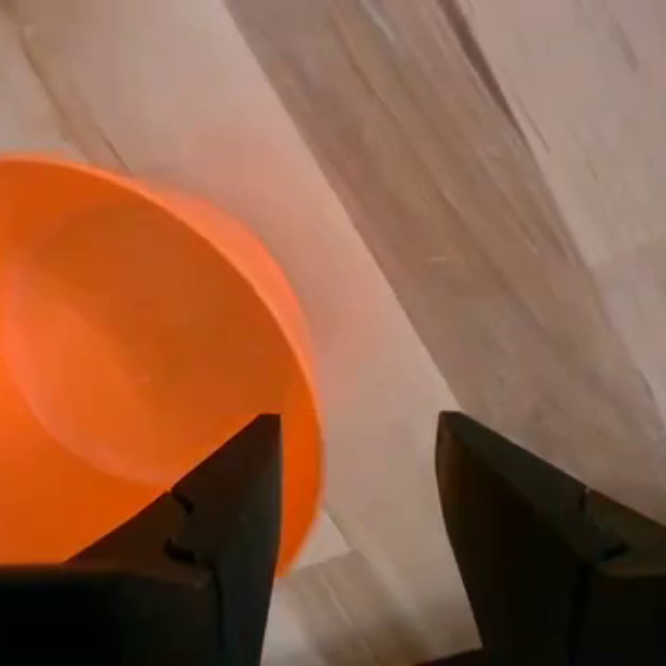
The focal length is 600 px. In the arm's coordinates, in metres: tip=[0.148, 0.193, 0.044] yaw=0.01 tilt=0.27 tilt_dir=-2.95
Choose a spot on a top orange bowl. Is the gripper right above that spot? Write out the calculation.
Top orange bowl: pixel (69, 333)
Where the gripper would land: (409, 323)
Gap right in the image ≈ -0.097 m
Gap up in the image ≈ -0.010 m
Image right, in the arm's axes = (cos(yaw), sin(yaw)) = (cos(0.01), sin(0.01)) = (1.000, 0.010)
Image up, in the arm's axes = (-sin(yaw), cos(yaw)) = (-0.010, 1.000)
Move = gap right × image right + gap up × image up = -0.097 × (1.000, 0.010) + (-0.010) × (-0.010, 1.000) = (-0.097, -0.011) m
New position = tip + move = (0.148, 0.193) + (-0.097, -0.011) = (0.051, 0.182) m
Distance to move = √((-0.097)² + (-0.011)²) = 0.098 m
Lined up (within 0.02 m)? 0.098 ≥ 0.02, so no
